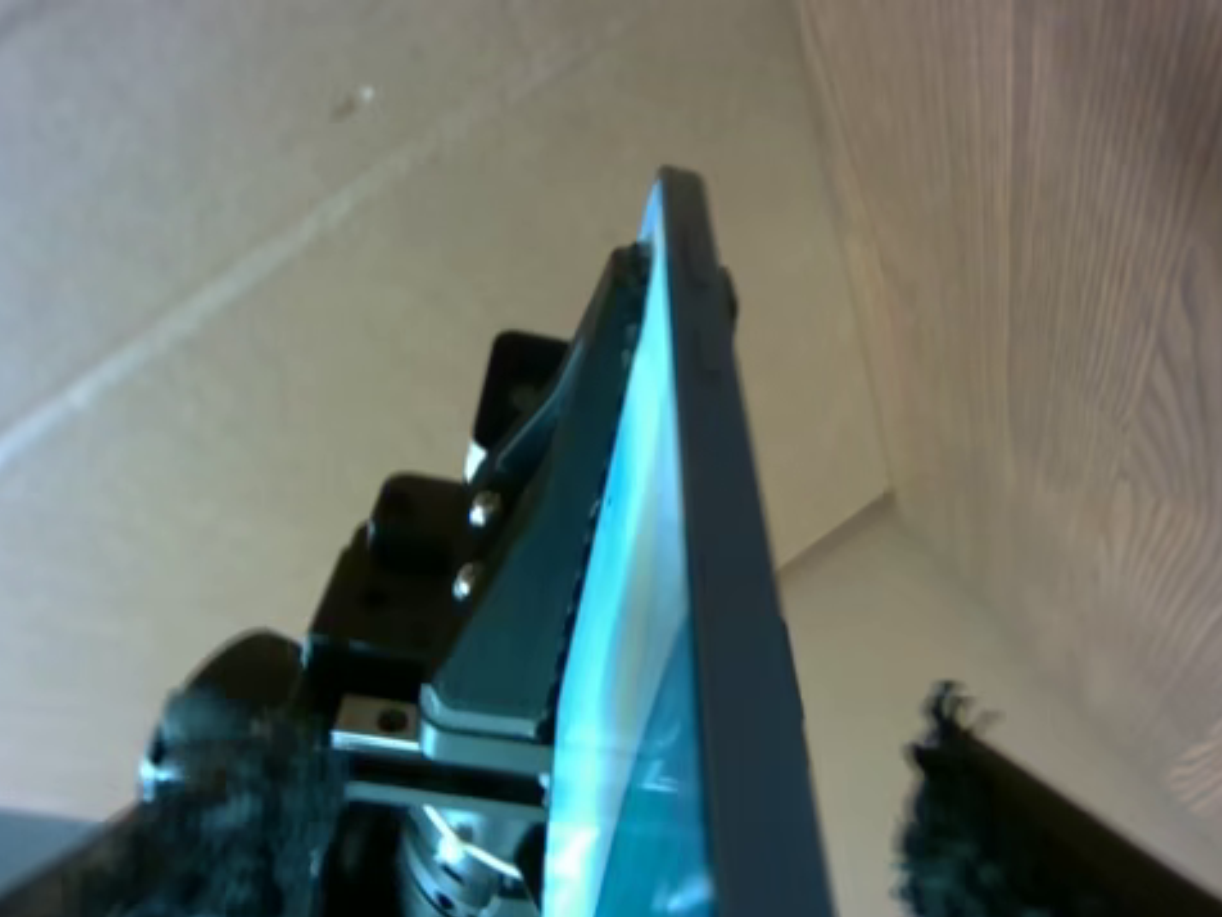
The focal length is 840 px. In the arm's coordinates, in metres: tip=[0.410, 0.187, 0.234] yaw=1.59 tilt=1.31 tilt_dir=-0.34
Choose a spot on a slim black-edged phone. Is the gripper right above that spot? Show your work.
Slim black-edged phone: pixel (699, 592)
Where the gripper would land: right of the image
Gap right in the image: about -0.015 m
Gap up in the image: about 0.022 m
Image right, in the arm's axes = (cos(yaw), sin(yaw)) = (cos(1.59), sin(1.59)) = (-0.019, 1.000)
Image up, in the arm's axes = (-sin(yaw), cos(yaw)) = (-1.000, -0.019)
Move = gap right * image right + gap up * image up = -0.015 * (-0.019, 1.000) + 0.022 * (-1.000, -0.019) = (-0.022, -0.015) m
New position = tip + move = (0.410, 0.187) + (-0.022, -0.015) = (0.388, 0.172) m
Distance to move = sqrt((-0.022)^2 + (-0.015)^2) = 0.027 m
Lined up (within 0.02 m)? 0.027 >= 0.02, so no
